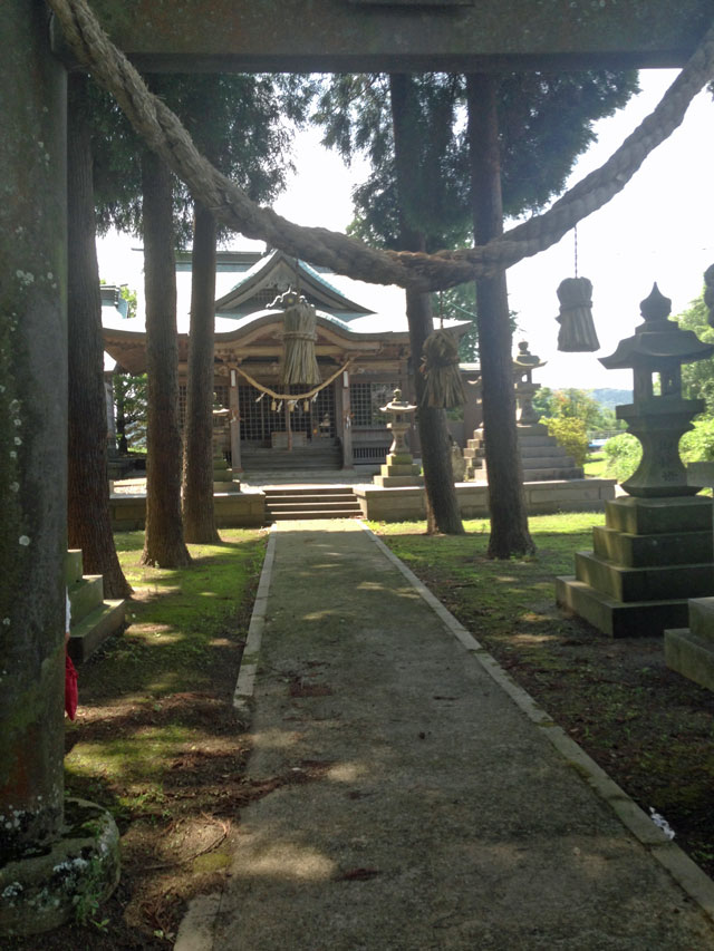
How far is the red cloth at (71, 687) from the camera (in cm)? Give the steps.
Edge pixels: (70, 657), (70, 720)
Physical size: about 31.3 cm
Size in pixels = 720 - 657 = 63 px
Focal length: about 750 px
Distance = focal length * physical size / size in pixels = 750 * 31.3 / 63 = 372.6 cm
